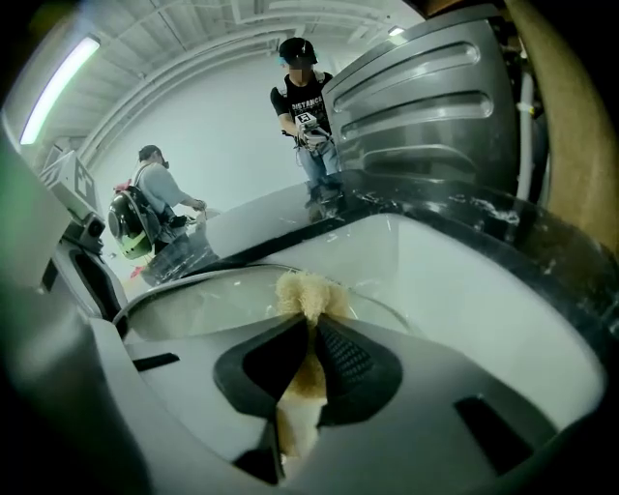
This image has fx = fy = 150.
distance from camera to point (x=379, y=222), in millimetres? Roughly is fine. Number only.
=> 131
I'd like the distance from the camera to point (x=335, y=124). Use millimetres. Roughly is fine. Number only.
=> 411
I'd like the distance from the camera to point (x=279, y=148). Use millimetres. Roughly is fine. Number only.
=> 1621
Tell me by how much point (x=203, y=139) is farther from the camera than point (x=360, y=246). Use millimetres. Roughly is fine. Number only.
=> 1232
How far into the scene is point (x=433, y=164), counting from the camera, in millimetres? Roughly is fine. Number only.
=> 230
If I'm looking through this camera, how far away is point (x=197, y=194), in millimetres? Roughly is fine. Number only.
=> 1627
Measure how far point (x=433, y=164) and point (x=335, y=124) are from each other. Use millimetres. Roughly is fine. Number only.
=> 349
